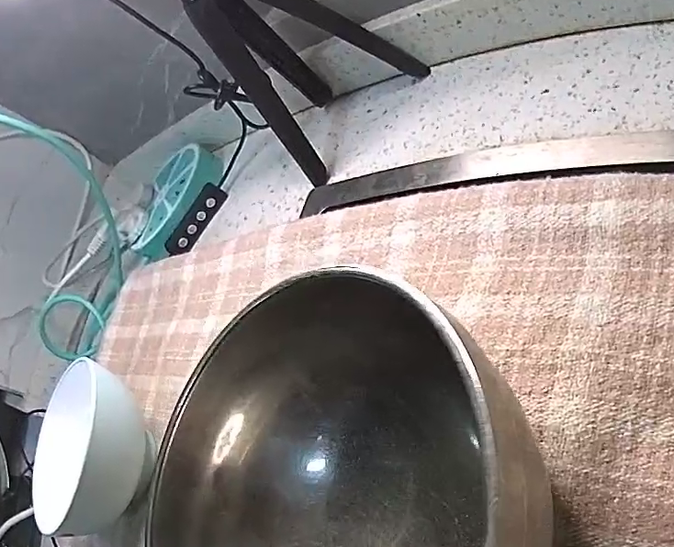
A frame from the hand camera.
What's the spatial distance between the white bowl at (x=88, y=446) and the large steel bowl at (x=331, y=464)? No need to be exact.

17 cm.

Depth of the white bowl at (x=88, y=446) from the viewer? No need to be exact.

28 cm.

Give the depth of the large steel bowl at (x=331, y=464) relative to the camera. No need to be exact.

18 cm.

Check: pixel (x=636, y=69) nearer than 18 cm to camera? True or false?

False.

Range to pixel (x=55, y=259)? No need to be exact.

64 cm.

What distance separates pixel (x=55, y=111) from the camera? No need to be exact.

60 cm.

